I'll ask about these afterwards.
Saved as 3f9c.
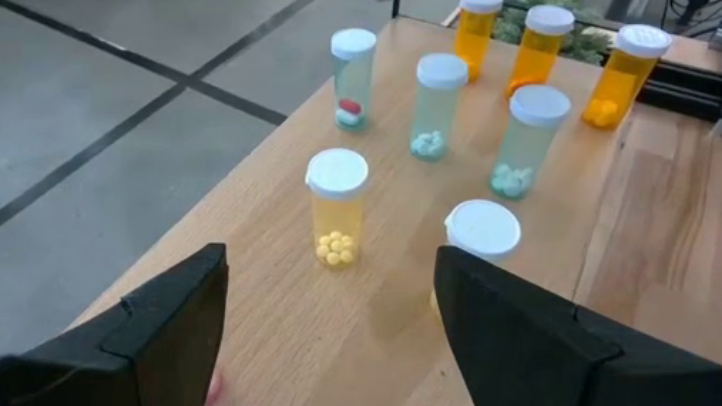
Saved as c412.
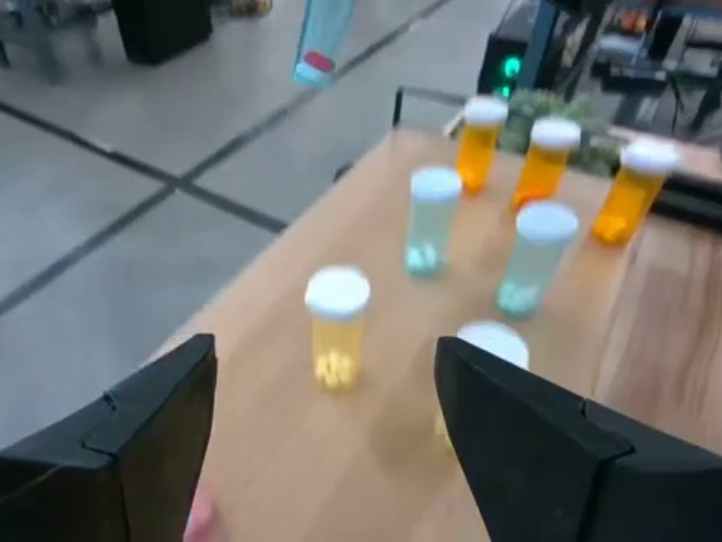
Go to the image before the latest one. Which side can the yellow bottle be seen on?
right
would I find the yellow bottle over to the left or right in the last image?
right
